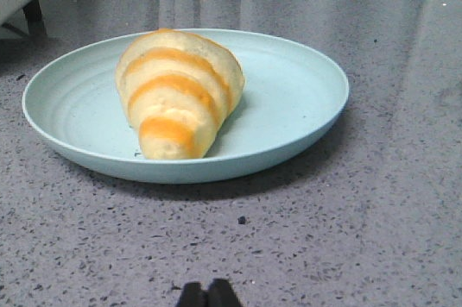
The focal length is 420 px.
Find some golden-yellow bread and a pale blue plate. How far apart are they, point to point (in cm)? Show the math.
Golden-yellow bread: at (180, 82), depth ≈ 23.5 cm
Pale blue plate: at (295, 95), depth ≈ 29.8 cm
Gap across the image ≈ 7.7 cm
Depth gap = 29.8 − 23.5 = 6.3 cm
Straight-line distance = √(gap across the image² + depth gap²) = √(7.7² + 6.3²) = 9.9 cm
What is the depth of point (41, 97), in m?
0.271
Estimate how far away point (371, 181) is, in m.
0.224
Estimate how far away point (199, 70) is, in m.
0.245
